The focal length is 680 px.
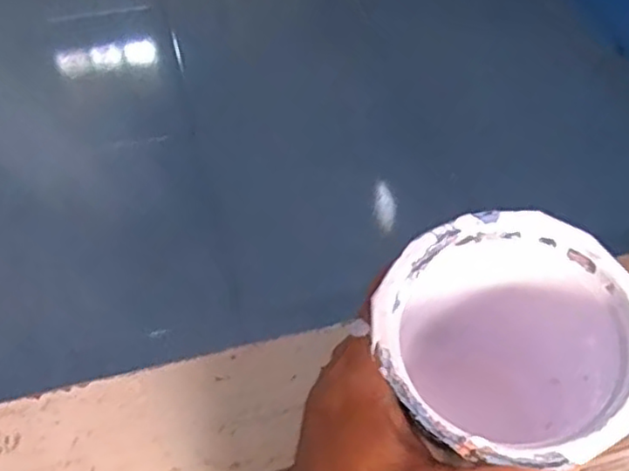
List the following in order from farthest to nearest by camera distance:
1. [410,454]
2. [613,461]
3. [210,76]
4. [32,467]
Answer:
[210,76] → [613,461] → [32,467] → [410,454]

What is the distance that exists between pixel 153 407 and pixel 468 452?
0.183 meters

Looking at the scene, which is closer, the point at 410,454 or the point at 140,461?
the point at 410,454

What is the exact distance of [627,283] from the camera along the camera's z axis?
0.770ft

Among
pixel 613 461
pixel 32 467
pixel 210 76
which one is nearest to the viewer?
pixel 32 467

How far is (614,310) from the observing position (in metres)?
0.236

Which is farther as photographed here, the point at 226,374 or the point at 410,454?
the point at 226,374

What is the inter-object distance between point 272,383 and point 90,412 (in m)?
0.091

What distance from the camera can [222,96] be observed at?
5.878 ft

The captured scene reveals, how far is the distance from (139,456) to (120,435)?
0.014 meters

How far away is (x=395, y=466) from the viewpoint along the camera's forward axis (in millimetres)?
243

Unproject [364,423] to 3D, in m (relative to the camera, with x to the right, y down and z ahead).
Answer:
(0.019, 0.070, 0.252)

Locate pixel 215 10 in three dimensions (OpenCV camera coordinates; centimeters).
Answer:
(-26.3, -59.5, 180.0)

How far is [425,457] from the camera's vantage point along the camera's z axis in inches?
9.58

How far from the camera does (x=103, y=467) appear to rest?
12.51 inches

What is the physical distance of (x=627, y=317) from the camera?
23.0 cm

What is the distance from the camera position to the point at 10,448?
322 millimetres

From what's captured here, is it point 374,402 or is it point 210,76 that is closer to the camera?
point 374,402

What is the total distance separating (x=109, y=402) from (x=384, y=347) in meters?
0.174

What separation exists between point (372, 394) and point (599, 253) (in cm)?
9.7

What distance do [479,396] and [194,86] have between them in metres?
1.604

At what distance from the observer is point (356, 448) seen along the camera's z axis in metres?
0.250

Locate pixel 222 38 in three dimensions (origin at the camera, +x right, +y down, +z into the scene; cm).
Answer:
(-24.0, -51.4, 178.0)
